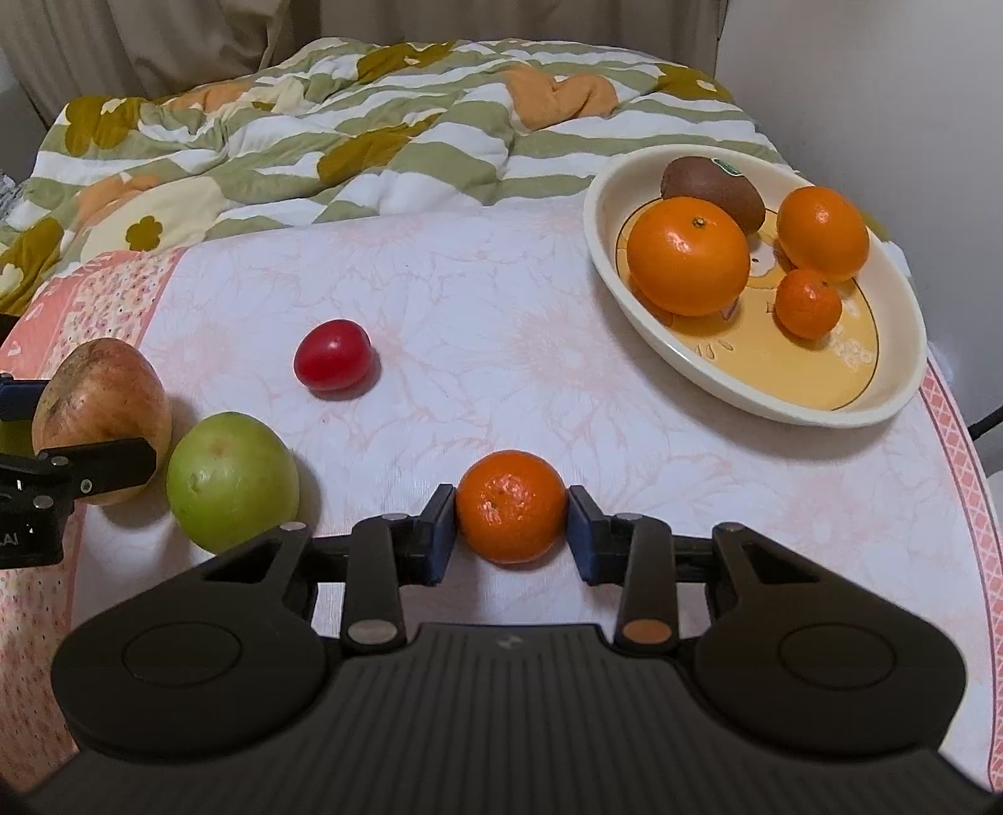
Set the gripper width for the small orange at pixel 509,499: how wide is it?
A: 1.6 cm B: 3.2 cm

B

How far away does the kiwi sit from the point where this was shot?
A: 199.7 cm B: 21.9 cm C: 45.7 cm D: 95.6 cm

B

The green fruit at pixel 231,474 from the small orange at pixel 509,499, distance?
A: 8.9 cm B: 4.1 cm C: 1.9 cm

A

